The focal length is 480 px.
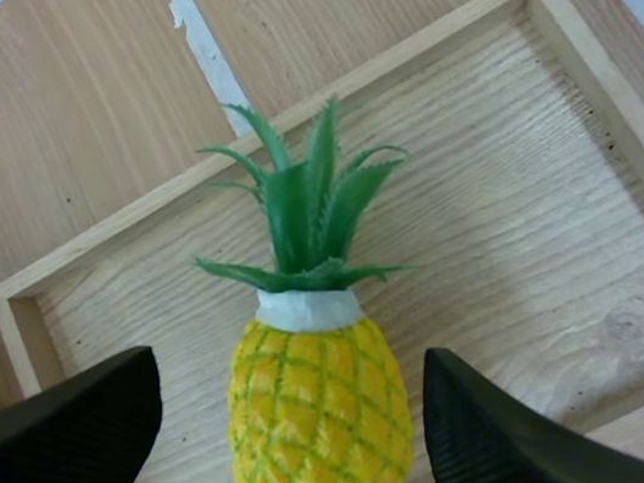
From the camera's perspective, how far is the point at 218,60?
222 millimetres

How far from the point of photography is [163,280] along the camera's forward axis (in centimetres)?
20.8

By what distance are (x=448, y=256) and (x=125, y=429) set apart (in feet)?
0.409

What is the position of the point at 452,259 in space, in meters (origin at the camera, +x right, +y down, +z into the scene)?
(0.050, 0.007, 0.180)

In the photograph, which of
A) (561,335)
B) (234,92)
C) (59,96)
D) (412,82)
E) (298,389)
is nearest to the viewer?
(298,389)

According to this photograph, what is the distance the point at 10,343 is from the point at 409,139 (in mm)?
187

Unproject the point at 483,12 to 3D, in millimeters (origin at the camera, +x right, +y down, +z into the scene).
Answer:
(60, -85, 171)

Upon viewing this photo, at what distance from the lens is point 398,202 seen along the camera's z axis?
187 millimetres

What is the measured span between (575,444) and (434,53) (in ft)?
0.501

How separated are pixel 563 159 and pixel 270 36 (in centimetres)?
13.7

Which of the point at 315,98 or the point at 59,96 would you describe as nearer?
the point at 315,98

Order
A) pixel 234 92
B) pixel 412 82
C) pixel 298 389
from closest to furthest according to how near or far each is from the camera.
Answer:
pixel 298 389
pixel 412 82
pixel 234 92

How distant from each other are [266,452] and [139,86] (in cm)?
18.1

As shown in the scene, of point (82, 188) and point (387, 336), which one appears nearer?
point (387, 336)

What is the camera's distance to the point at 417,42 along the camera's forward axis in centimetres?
17.6

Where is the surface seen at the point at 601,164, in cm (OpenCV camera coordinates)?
(10.4, -2.8, 17.1)

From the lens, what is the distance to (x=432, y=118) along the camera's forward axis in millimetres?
187

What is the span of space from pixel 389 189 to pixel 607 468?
0.139 meters

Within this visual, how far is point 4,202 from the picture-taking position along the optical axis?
0.796 ft

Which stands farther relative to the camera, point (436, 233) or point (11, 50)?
point (11, 50)

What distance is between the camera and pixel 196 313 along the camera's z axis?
20.3 cm

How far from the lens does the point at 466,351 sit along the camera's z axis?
176mm

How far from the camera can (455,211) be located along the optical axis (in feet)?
0.596
